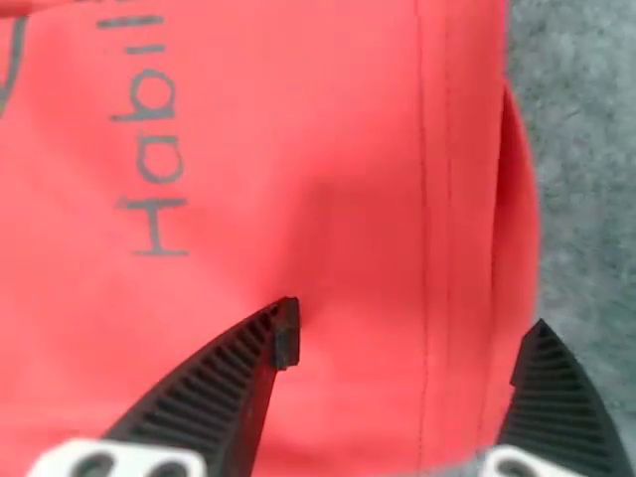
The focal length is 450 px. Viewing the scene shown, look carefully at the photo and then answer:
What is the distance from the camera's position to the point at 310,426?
14.3 cm

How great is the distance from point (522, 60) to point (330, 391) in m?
0.12

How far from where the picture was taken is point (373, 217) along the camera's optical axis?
0.13 metres

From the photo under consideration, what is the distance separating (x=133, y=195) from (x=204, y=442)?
0.261 ft

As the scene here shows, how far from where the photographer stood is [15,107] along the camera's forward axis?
0.419ft

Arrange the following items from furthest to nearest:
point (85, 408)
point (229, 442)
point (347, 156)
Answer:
1. point (85, 408)
2. point (347, 156)
3. point (229, 442)

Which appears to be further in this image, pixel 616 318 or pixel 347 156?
pixel 616 318

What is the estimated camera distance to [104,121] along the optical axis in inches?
5.04

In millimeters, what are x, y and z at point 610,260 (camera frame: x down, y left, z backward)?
(7, -92, -146)

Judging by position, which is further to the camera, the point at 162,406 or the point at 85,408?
the point at 85,408

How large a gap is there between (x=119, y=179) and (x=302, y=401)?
3.45 inches

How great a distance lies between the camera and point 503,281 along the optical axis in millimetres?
134

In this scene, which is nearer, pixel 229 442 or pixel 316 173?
pixel 229 442

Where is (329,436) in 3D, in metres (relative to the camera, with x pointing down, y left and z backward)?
(0.063, -0.001, -0.143)

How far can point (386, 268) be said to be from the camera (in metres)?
0.13

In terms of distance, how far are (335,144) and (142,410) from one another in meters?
0.08

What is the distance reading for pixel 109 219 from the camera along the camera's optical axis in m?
0.13

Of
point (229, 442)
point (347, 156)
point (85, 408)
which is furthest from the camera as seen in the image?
point (85, 408)

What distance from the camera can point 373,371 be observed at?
0.14 m

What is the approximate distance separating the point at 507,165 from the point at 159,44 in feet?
0.33

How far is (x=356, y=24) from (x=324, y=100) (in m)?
0.02

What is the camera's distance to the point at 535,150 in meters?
0.14

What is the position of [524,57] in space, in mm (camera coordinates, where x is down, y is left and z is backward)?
(-53, -58, -132)
